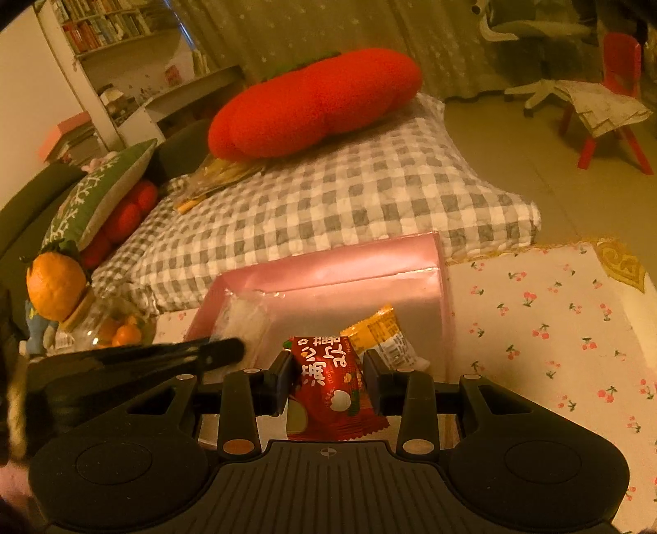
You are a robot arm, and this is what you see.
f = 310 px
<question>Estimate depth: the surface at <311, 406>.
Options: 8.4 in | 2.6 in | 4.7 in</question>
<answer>4.7 in</answer>
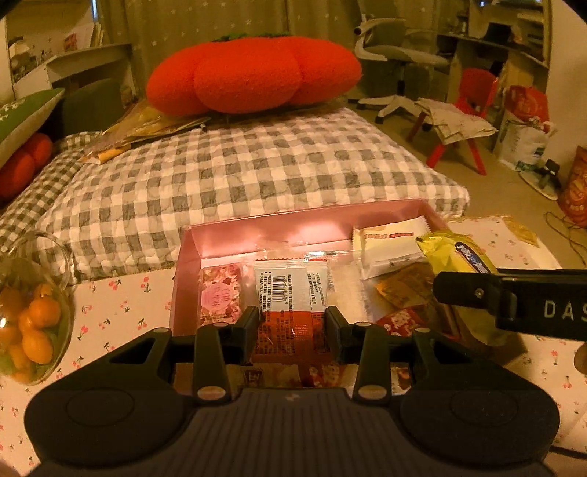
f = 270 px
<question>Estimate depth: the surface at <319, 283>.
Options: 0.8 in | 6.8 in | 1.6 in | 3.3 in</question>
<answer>6.8 in</answer>
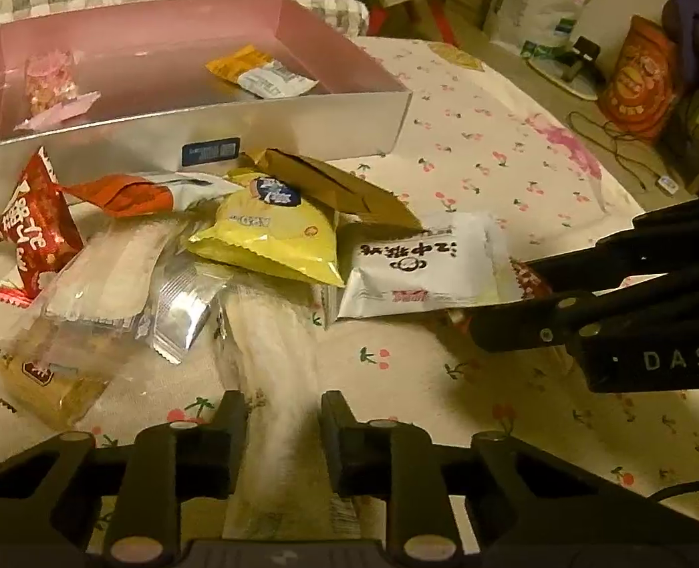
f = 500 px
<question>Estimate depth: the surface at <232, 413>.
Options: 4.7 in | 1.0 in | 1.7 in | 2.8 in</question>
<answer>4.7 in</answer>
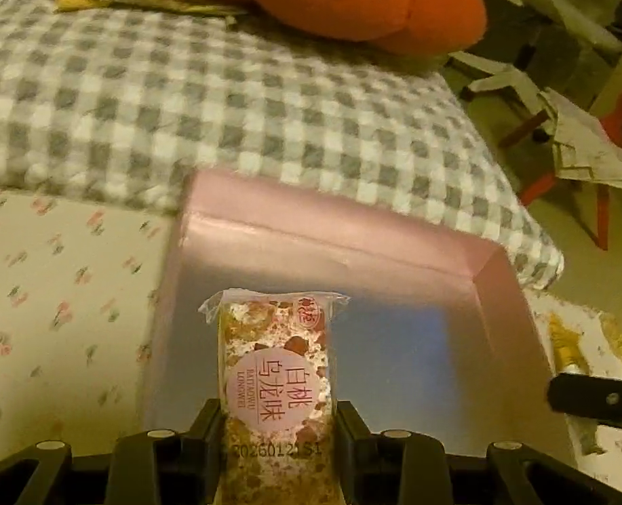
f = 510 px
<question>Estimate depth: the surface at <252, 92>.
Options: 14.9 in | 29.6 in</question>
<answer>14.9 in</answer>
